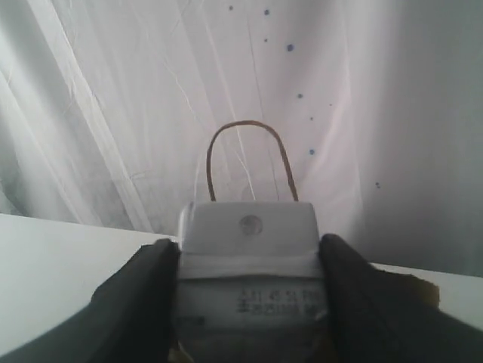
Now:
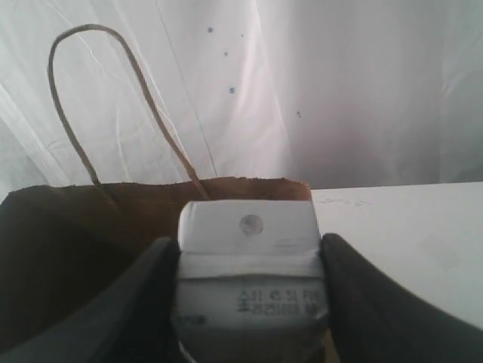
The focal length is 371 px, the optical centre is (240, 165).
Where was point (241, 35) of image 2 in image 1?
[330, 104]
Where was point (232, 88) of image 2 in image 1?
[312, 150]
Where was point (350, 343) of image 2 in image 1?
on the gripper
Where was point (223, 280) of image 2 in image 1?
moved
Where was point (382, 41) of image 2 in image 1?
[476, 127]
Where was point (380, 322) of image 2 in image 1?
on the gripper
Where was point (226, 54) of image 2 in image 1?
[311, 118]
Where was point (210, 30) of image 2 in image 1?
[299, 96]
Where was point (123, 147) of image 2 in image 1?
[198, 187]
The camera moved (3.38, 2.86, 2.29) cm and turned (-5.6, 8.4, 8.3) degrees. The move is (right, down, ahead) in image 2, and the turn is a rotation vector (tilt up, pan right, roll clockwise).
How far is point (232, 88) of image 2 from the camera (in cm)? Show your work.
Same point in image 1: (312, 150)
Lens distortion: small
Corrected for the turn = (312, 150) rotated by (5.6, -8.4, -8.3) degrees = (252, 108)
Parallax in x = 252 - 232 = 20 px
Pixels from centre = 252 - 240 = 12 px
Depth = (focal length * move right - pixels from centre * move ahead) / parallax = (371 * 3.38 - 12 * 2.29) / 20 = (1253.98 - 27.48) / 20 = 1226.5 / 20 = 61.3 cm
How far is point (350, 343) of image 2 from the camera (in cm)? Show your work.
Same point in image 1: it moves with the camera, so can't triangulate
Depth by eye ≈ 7.3 cm
